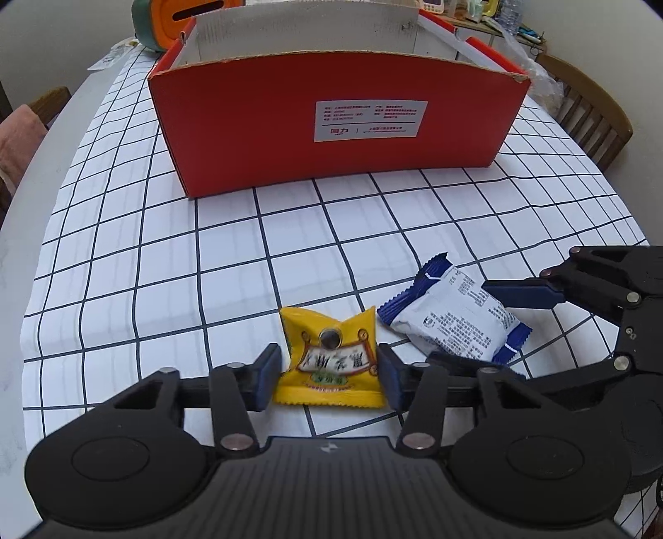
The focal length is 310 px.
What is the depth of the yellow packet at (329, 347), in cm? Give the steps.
True size ≈ 4.4 cm
Edge pixels: (329, 317), (329, 404)
Size in pixels = 404 − 317 = 87 px
Distance from the camera = focal length × true size ÷ size in pixels = 310 × 4.4 ÷ 87 = 15.7 cm
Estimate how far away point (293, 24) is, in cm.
27.6
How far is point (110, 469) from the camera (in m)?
0.042
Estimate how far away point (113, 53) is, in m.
0.470
